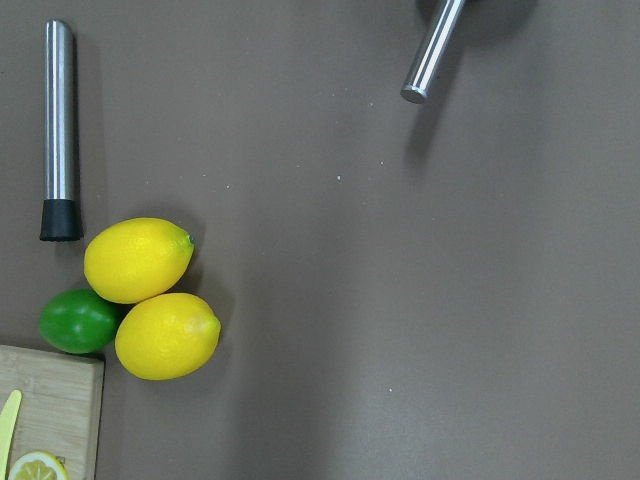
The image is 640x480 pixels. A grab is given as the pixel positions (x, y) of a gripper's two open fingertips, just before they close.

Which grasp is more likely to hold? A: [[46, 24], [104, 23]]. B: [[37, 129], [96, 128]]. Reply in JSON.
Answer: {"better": "B", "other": "off_balance"}

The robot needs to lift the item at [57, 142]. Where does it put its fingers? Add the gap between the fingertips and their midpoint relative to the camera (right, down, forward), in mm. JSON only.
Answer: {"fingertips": [[36, 138], [98, 120]], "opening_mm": 68, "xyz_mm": [-237, -102, 430]}

